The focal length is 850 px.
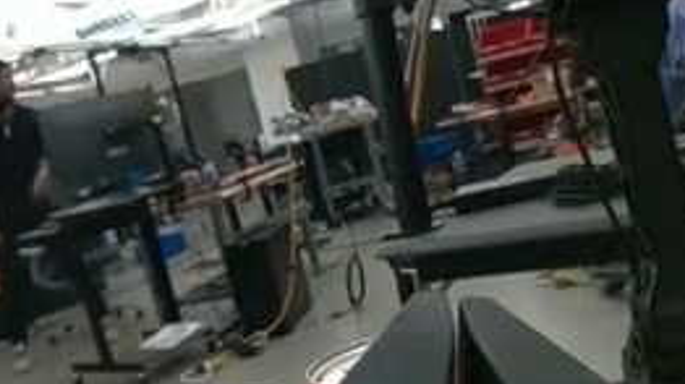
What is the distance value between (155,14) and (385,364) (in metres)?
5.554

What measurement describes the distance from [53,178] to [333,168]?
74.89 inches

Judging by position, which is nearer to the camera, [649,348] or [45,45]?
[649,348]

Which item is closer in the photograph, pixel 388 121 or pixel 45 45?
pixel 388 121

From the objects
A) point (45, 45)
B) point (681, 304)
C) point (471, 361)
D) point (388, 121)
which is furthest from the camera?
point (45, 45)

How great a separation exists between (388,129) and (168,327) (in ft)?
11.354

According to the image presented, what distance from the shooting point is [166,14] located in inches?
212.32

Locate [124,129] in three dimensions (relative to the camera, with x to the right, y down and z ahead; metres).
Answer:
(-1.077, -0.311, 4.242)

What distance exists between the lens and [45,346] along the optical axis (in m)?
5.164

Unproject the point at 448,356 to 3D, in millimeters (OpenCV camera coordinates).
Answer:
(11, 17, 85)

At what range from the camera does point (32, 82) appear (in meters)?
5.291

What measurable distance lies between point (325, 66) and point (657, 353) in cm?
487.1

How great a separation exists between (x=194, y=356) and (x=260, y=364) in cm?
48.3

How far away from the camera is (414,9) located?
1.193m

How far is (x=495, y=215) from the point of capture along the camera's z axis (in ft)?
3.952

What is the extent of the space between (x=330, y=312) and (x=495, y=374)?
14.421 ft

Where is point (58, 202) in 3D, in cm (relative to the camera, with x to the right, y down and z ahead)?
(-132.4, 4.8, 401.9)

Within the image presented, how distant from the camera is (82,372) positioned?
4.513m

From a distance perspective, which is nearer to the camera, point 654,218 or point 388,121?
point 654,218

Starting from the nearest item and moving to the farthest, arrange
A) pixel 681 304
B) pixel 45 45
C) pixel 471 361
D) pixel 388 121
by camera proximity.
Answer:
pixel 471 361, pixel 681 304, pixel 388 121, pixel 45 45

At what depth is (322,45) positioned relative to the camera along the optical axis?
543.9cm

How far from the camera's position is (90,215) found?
404.2cm

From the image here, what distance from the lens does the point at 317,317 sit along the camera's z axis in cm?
440.1
